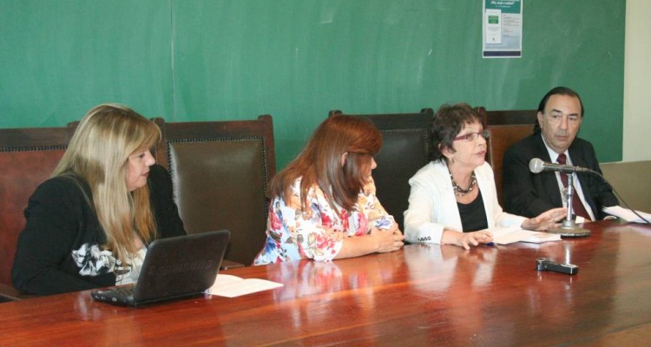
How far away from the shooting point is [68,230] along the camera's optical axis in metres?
2.39

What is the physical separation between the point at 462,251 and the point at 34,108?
1.77 metres

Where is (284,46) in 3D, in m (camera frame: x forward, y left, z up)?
(3.90, 0.20, 0.61)

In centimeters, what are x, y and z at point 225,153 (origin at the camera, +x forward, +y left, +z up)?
(331, 41, 8)

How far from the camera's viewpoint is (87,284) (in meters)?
2.33

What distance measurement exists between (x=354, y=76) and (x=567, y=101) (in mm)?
1068

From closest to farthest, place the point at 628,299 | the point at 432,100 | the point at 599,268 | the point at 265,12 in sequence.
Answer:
the point at 628,299, the point at 599,268, the point at 265,12, the point at 432,100

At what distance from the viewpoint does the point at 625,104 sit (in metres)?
5.48

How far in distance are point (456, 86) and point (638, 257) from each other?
220cm

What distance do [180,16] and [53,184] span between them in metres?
1.34

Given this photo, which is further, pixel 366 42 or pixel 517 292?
pixel 366 42

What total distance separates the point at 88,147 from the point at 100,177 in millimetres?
100

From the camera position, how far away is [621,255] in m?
2.61

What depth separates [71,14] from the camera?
3.27 m

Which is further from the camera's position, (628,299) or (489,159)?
(489,159)

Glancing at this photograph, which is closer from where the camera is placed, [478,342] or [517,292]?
[478,342]

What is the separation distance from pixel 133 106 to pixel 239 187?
0.60 m

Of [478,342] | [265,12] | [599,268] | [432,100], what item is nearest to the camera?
[478,342]

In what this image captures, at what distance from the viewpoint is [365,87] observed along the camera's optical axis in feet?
13.9

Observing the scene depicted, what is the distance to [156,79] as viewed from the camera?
11.6ft

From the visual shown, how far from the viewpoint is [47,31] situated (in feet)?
10.6

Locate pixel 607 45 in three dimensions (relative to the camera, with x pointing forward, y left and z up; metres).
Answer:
(5.30, -1.84, 0.84)

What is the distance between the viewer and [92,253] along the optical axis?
8.02ft
